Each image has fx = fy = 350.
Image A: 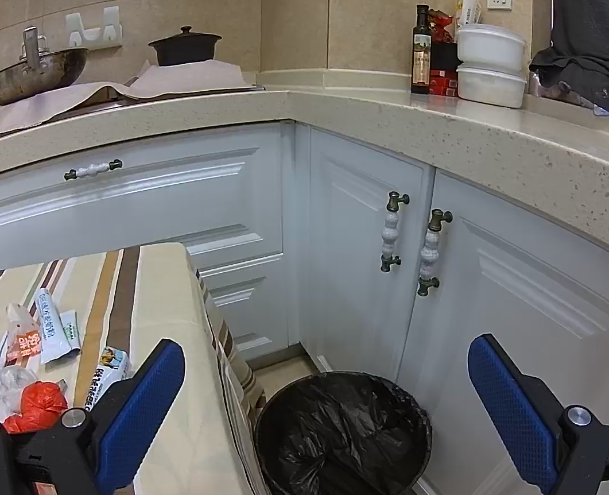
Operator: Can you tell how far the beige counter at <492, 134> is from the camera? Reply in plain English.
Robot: Relative to the camera, the beige counter at <492, 134> sits at a depth of 27.8 centimeters.
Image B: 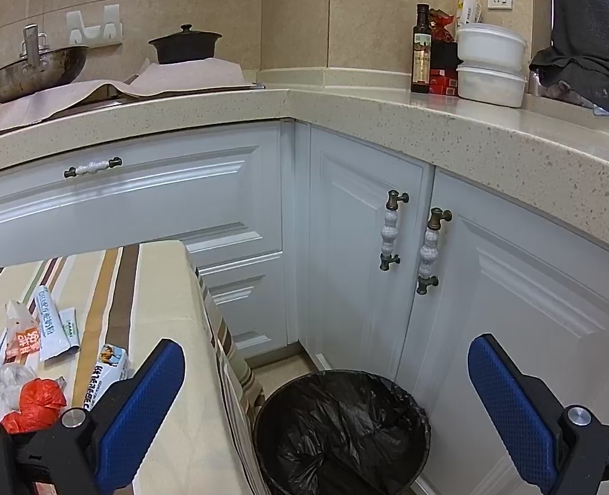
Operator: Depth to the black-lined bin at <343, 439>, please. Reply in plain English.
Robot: The black-lined bin at <343, 439> lies at roughly 54.7 centimeters from the camera.
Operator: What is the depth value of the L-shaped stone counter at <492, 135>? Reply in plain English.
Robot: Relative to the camera, the L-shaped stone counter at <492, 135> sits at a depth of 27.8 centimeters.
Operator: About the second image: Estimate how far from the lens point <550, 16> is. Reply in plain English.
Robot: Along the camera's viewing axis, point <550, 16> is 63.5 centimeters out.
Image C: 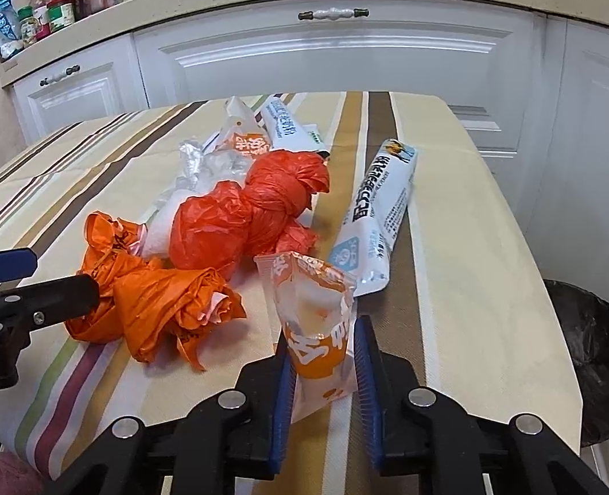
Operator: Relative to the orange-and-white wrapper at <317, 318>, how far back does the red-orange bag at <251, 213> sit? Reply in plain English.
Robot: The red-orange bag at <251, 213> is farther from the camera than the orange-and-white wrapper at <317, 318> by 6.0 centimeters.
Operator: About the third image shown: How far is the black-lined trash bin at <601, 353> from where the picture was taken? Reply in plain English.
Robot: Seen from the camera, the black-lined trash bin at <601, 353> lies at a depth of 37.8 centimeters.
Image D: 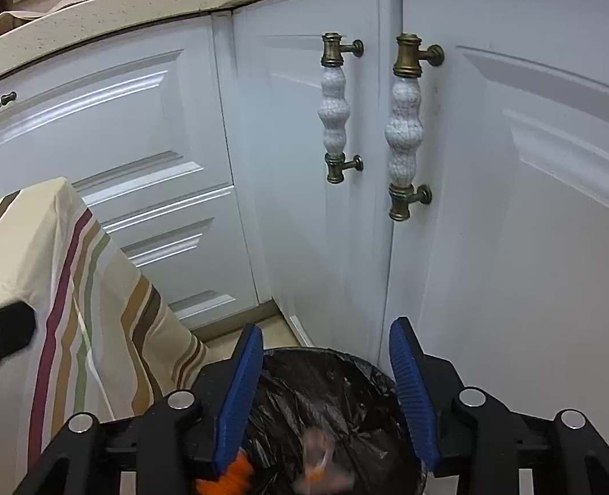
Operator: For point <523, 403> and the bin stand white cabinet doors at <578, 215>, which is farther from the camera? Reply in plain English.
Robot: Comparing the bin stand white cabinet doors at <578, 215> and point <523, 403>, the more distant object is point <523, 403>.
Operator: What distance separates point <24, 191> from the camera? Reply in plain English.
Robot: From the viewpoint of this photo, point <24, 191> is 32.9 centimeters away.
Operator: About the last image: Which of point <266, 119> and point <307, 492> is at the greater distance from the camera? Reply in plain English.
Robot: When point <266, 119> and point <307, 492> are compared by camera distance, the farther is point <266, 119>.
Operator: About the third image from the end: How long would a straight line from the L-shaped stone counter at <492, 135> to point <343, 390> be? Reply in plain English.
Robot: The Euclidean distance from the L-shaped stone counter at <492, 135> to point <343, 390> measures 48.3 centimeters.
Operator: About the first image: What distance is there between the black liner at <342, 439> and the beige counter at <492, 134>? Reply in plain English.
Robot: Straight-line distance, the black liner at <342, 439> to the beige counter at <492, 134>: 52.7 centimeters.
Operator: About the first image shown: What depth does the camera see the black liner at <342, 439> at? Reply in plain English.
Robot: Looking through the camera, the black liner at <342, 439> is about 54.8 centimeters away.
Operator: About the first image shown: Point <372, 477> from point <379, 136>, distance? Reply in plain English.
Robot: The straight-line distance between point <372, 477> and point <379, 136> is 51.4 centimeters.
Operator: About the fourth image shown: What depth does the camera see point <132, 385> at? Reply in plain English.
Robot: Point <132, 385> lies at roughly 30.8 centimeters from the camera.
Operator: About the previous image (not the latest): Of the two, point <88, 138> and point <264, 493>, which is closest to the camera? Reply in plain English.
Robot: Of point <88, 138> and point <264, 493>, the shallower in depth is point <264, 493>.
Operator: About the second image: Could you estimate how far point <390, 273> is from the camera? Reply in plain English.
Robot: The camera is separated from point <390, 273> by 52.6 centimeters.
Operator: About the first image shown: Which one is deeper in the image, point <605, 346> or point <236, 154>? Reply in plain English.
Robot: Looking at point <236, 154> and point <605, 346>, the one further back is point <236, 154>.
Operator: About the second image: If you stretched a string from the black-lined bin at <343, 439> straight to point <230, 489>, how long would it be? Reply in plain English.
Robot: The vector from the black-lined bin at <343, 439> to point <230, 489> has a length of 39.1 centimeters.
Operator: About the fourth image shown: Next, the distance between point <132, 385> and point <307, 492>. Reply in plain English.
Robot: Point <132, 385> and point <307, 492> sit about 22.7 centimeters from each other.
